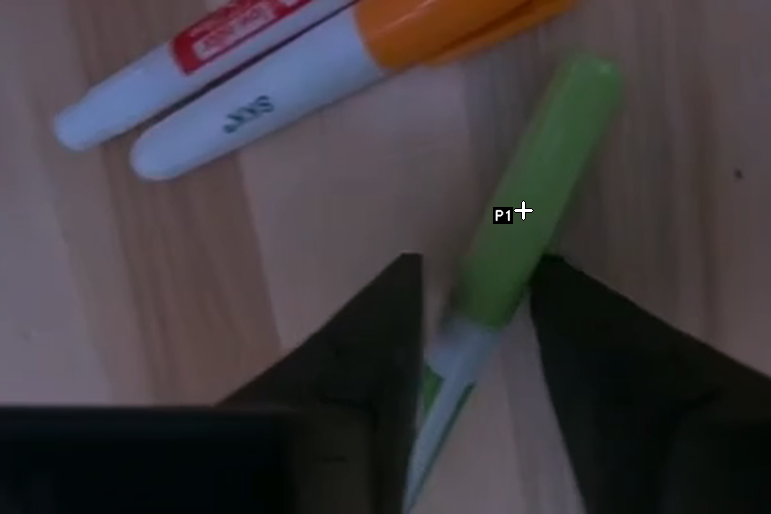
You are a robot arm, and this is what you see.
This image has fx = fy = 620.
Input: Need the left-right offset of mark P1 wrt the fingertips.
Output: Right 0.5 cm.
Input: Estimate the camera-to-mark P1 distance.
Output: 9.6 cm.
